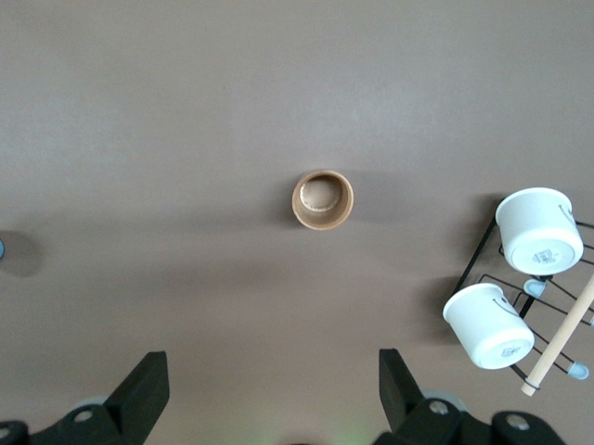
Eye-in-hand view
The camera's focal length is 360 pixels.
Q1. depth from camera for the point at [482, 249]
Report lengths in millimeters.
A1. 602 mm

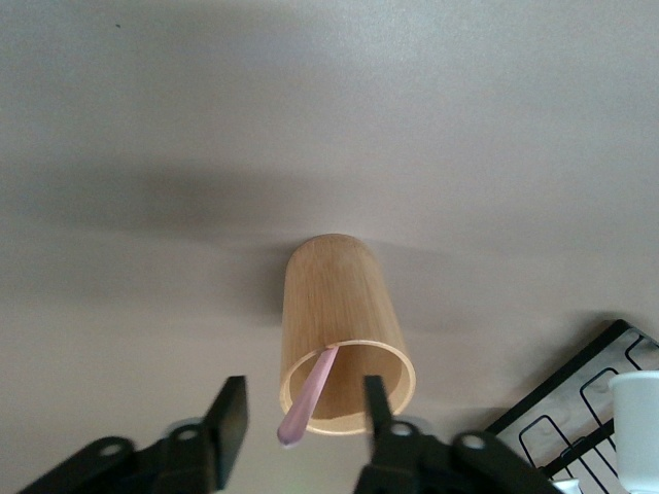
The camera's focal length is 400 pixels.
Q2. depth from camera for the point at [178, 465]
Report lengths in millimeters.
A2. 97 mm

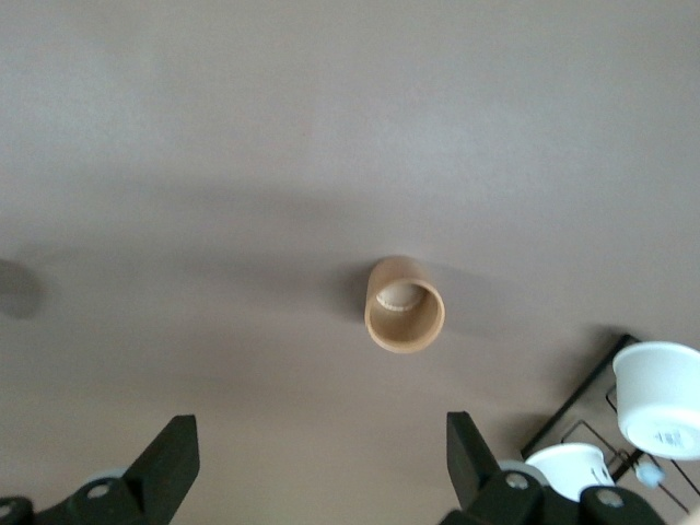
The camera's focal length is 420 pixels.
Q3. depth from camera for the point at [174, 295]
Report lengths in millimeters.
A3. 578 mm

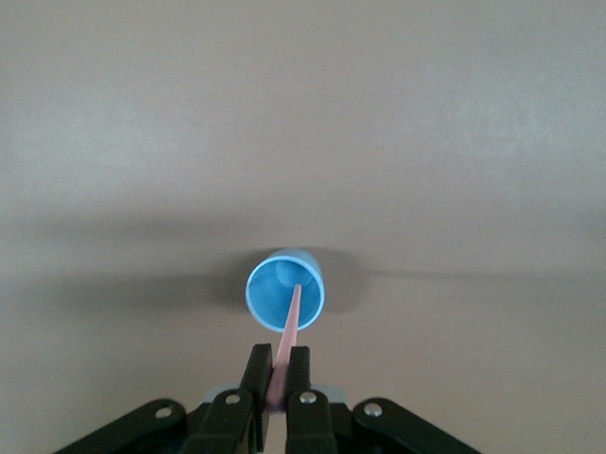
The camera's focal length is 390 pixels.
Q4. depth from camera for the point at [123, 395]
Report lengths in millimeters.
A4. 540 mm

